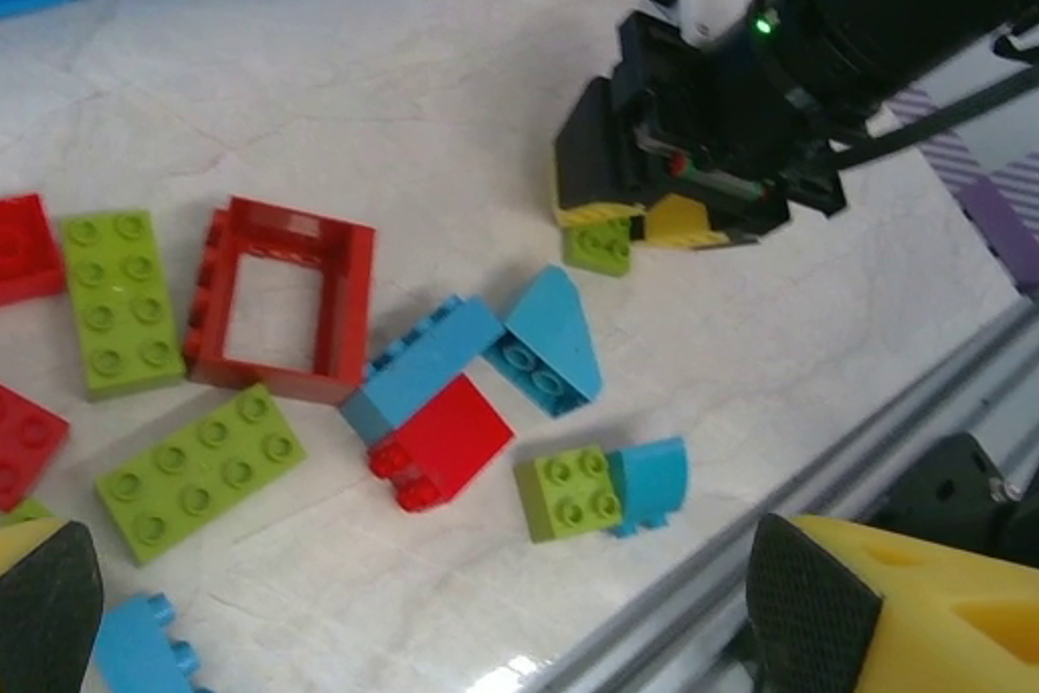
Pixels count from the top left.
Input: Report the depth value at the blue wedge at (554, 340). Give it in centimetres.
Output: 31.9
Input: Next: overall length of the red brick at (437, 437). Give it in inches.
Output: 1.9
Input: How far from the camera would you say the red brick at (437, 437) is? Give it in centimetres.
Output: 28.4
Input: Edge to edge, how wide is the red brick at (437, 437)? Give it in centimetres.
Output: 3.0
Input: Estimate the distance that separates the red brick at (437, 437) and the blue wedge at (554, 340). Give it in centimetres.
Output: 6.7
